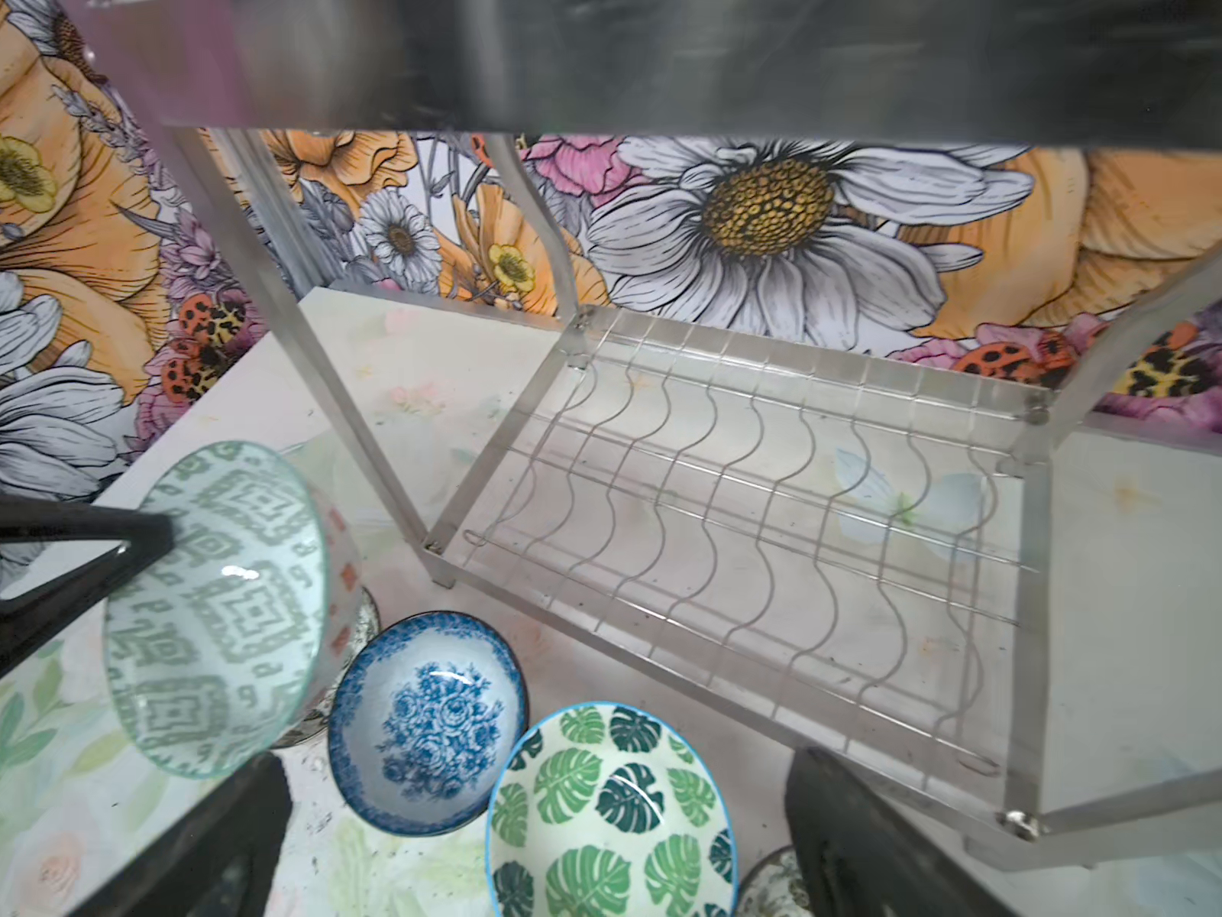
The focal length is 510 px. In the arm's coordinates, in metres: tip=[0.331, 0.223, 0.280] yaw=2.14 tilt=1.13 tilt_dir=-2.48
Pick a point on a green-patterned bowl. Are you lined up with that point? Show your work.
Green-patterned bowl: pixel (609, 835)
Spot straight below the gripper: (615, 861)
Offset right in the image ≈ -0.002 m
Offset up in the image ≈ 0.011 m
Image right, in the arm's axes = (cos(yaw), sin(yaw)) = (cos(2.14), sin(2.14)) = (-0.539, 0.842)
Image up, in the arm's axes = (-sin(yaw), cos(yaw)) = (-0.842, -0.539)
Move = offset right * image right + offset up * image up = -0.002 * (-0.539, 0.842) + 0.011 * (-0.842, -0.539) = (-0.008, -0.008) m
Target = tip + move = (0.331, 0.223) + (-0.008, -0.008) = (0.323, 0.215) m
Length of the move = sqrt((-0.008)^2 + (-0.008)^2) = 0.011 m
Lined up (within 0.02 m)? 0.011 < 0.02, so yes
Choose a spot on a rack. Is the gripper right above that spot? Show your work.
Rack: pixel (767, 513)
Spot straight below the gripper: (615, 861)
Offset right in the image ≈ 0.142 m
Offset up in the image ≈ 0.216 m
Image right, in the arm's axes = (cos(yaw), sin(yaw)) = (cos(2.14), sin(2.14)) = (-0.539, 0.842)
Image up, in the arm's axes = (-sin(yaw), cos(yaw)) = (-0.842, -0.539)
Move = offset right * image right + offset up * image up = 0.142 * (-0.539, 0.842) + 0.216 * (-0.842, -0.539) = (-0.258, 0.003) m
Target = tip + move = (0.331, 0.223) + (-0.258, 0.003) = (0.073, 0.226) m
Length of the move = sqrt((-0.258)^2 + 0.003^2) = 0.258 m
Lined up (within 0.02 m)? 0.258 >= 0.02, so no
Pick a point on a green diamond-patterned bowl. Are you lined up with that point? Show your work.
Green diamond-patterned bowl: pixel (227, 628)
Spot straight below the gripper: (615, 861)
Offset right in the image ≈ -0.164 m
Offset up in the image ≈ 0.080 m
Image right, in the arm's axes = (cos(yaw), sin(yaw)) = (cos(2.14), sin(2.14)) = (-0.539, 0.842)
Image up, in the arm's axes = (-sin(yaw), cos(yaw)) = (-0.842, -0.539)
Move = offset right * image right + offset up * image up = -0.164 * (-0.539, 0.842) + 0.080 * (-0.842, -0.539) = (0.021, -0.181) m
Target = tip + move = (0.331, 0.223) + (0.021, -0.181) = (0.352, 0.042) m
Length of the move = sqrt(0.021^2 + (-0.181)^2) = 0.182 m
Lined up (within 0.02 m)? 0.182 >= 0.02, so no
